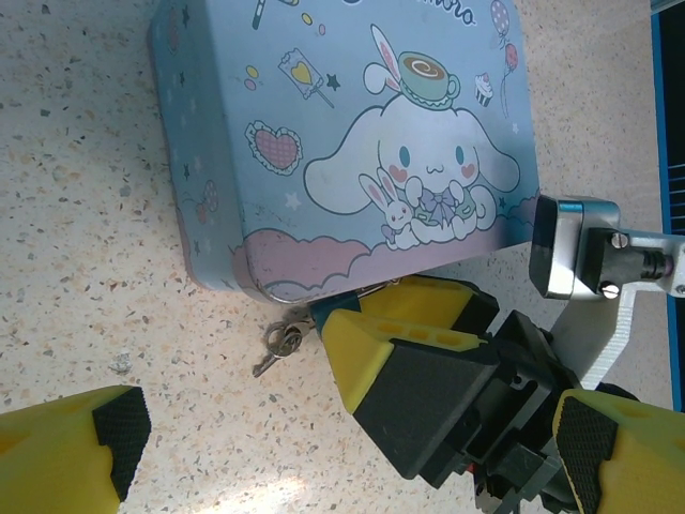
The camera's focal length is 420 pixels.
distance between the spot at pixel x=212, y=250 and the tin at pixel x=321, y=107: 0.065 m
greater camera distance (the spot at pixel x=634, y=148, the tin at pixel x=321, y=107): the spot at pixel x=634, y=148
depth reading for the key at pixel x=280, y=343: 0.211 m
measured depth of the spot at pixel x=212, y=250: 0.152 m
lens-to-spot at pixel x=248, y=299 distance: 0.203 m
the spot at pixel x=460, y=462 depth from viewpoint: 0.164 m
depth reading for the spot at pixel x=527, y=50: 0.369 m
